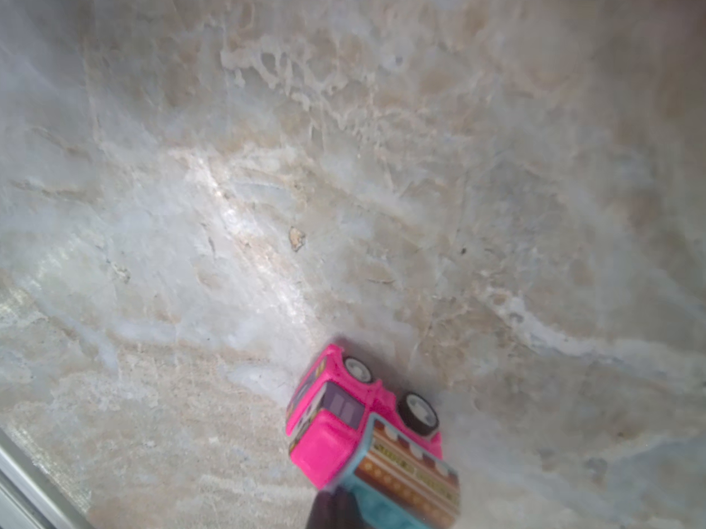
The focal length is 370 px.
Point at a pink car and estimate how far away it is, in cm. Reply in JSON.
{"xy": [339, 396], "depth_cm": 10.1}
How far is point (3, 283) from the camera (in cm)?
13.2
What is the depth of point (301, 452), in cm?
9.9
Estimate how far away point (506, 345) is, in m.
0.11
